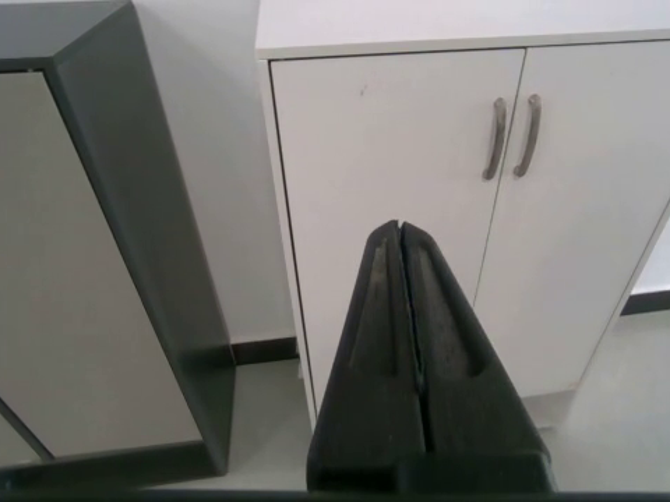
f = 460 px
Guess how far the spot at (45, 207) is from the lens. (Unit: metres)
0.422 m
Does the spot at (633, 165) lie beyond 1 m of the camera?
No
ok so the spot at (35, 128) and the spot at (571, 481), which one is further away from the camera in this shot
The spot at (571, 481)
